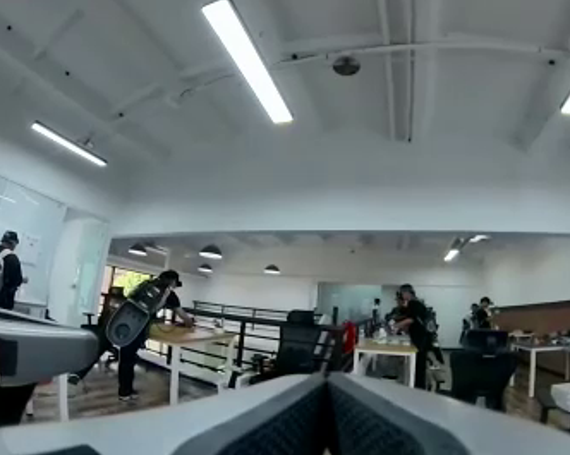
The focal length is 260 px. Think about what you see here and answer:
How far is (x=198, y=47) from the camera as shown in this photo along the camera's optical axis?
8.642 ft

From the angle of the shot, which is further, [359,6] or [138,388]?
[138,388]

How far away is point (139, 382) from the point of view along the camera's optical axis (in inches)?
116.81

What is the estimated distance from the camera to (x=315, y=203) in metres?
3.450

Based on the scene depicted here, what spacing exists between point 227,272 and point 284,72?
15.985 feet

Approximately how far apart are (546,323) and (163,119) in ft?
25.852

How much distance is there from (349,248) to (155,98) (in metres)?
4.582

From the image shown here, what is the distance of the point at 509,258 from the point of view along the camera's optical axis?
437.5cm

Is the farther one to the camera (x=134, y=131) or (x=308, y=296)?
(x=308, y=296)

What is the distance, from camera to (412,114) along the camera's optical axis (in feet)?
8.992

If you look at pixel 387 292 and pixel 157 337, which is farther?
pixel 387 292

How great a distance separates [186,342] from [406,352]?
8.238ft

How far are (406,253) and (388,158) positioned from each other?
284.2cm

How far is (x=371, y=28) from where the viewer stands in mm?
2060

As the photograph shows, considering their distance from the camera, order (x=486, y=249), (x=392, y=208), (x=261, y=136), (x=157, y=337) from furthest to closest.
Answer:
(x=486, y=249) → (x=261, y=136) → (x=392, y=208) → (x=157, y=337)

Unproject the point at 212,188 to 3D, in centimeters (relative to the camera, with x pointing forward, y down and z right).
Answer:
(424.5, -64.5, -119.6)

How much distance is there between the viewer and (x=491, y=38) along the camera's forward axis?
64.73 inches

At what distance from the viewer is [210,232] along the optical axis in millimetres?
4003

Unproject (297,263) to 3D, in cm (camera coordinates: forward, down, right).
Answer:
(589.7, 82.7, 28.5)

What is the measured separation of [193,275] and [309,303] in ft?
10.897

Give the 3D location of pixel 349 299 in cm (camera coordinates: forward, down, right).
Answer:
(537.3, 158.0, 138.1)

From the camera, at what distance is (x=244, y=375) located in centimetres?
281.8

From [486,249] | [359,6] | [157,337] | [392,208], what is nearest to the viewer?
[359,6]
